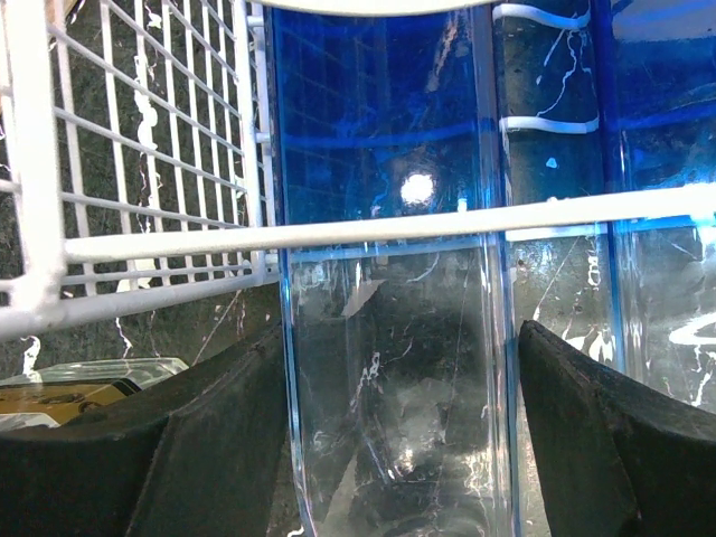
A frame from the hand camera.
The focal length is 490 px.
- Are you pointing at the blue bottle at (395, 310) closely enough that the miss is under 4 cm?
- Yes.
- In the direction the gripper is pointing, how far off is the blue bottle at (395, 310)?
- 2.7 cm.
